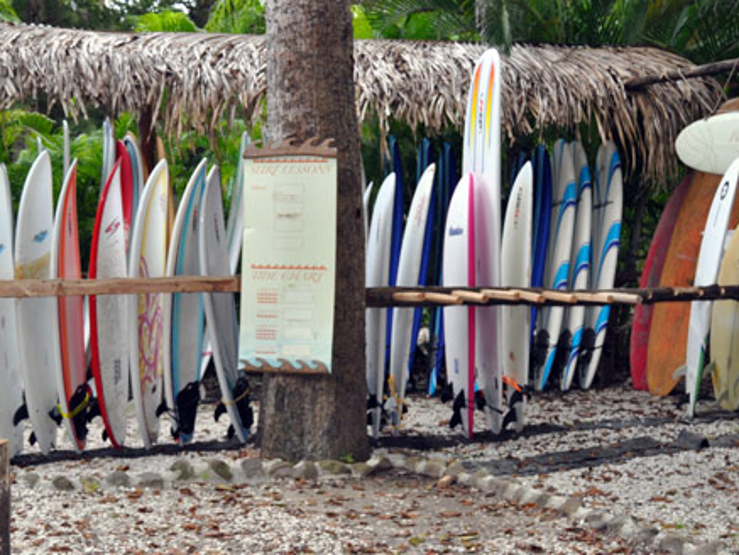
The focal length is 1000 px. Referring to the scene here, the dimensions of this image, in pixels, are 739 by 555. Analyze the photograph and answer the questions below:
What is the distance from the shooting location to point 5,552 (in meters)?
2.47

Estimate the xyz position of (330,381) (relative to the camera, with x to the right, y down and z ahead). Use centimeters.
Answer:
(-17, 44, 427)

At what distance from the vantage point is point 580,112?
6.22 meters

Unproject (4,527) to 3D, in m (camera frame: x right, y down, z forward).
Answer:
(-0.91, 0.62, 2.45)

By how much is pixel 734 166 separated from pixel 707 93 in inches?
74.7

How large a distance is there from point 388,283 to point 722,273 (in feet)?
7.06

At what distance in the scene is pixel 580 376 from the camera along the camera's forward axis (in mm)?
6900

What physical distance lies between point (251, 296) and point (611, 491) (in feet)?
5.57

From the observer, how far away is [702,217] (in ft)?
21.2

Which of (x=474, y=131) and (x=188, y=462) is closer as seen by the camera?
(x=188, y=462)

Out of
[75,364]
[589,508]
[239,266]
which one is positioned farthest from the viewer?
[239,266]

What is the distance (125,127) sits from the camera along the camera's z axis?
858 centimetres

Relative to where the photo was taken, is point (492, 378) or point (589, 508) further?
point (492, 378)

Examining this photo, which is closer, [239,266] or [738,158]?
[738,158]

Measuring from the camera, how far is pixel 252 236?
4.22m

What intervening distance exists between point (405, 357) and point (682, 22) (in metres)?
3.39

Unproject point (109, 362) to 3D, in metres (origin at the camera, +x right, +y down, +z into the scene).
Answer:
(-1.23, 0.40, 4.66)

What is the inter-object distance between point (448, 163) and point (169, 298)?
2.42m

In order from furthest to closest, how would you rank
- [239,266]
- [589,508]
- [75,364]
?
[239,266] → [75,364] → [589,508]

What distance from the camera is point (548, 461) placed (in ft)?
15.3

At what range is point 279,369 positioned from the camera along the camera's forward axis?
13.9ft

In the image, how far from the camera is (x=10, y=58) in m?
5.71

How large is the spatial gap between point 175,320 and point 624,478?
219cm
